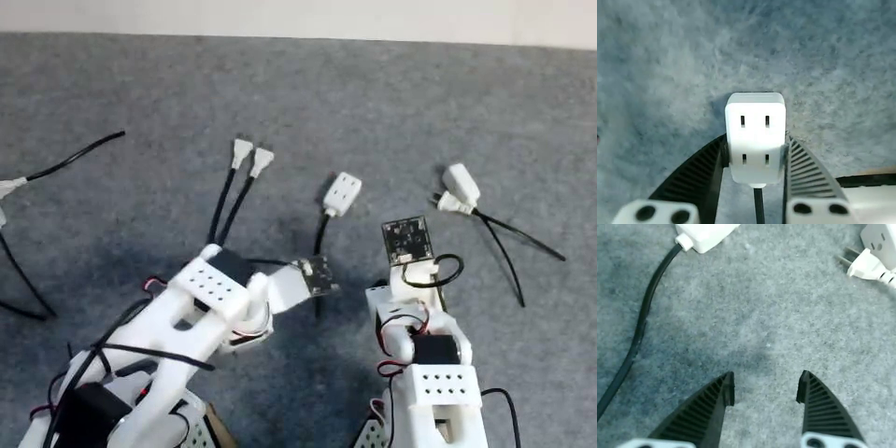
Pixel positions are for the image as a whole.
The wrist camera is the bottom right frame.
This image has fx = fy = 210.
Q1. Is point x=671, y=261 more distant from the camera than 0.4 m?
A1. Nope.

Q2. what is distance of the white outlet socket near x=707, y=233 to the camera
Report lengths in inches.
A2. 6 in.

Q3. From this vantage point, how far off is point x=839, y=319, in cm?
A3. 17 cm.

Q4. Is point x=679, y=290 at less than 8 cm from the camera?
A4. Nope.

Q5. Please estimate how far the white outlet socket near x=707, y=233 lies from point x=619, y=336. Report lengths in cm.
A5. 10 cm.

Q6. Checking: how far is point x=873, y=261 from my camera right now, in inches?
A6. 7 in.

